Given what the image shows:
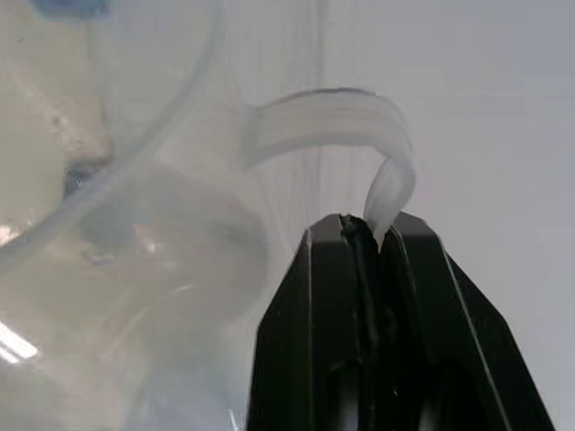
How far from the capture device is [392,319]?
2.49 inches

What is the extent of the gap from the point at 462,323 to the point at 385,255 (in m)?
0.018

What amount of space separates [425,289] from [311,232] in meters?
0.022

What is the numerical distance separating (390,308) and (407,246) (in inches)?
0.41

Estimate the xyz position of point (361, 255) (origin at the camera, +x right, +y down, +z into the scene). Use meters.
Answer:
(0.012, 0.006, 0.073)

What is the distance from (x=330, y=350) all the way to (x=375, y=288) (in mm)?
15

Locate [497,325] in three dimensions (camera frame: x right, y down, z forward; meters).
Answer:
(0.029, 0.015, 0.061)

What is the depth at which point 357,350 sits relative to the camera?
57mm

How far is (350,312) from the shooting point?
0.200 ft

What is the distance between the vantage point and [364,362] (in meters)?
0.059

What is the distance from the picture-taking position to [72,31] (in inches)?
5.79

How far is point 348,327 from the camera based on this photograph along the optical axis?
5.9 centimetres

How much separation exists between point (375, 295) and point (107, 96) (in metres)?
0.121

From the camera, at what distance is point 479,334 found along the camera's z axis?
0.059 meters

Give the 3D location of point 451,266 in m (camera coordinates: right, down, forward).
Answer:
(0.025, 0.008, 0.068)

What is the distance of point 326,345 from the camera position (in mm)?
57

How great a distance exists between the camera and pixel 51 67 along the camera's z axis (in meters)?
0.150
